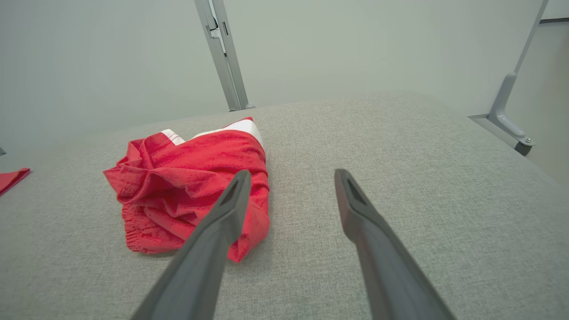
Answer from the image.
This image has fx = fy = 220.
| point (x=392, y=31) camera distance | 65.1 centimeters |
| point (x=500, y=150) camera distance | 26.5 centimeters |
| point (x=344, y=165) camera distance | 26.4 centimeters |
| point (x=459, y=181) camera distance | 23.2 centimeters |
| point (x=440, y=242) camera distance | 18.3 centimeters |
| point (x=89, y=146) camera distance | 39.5 centimeters |
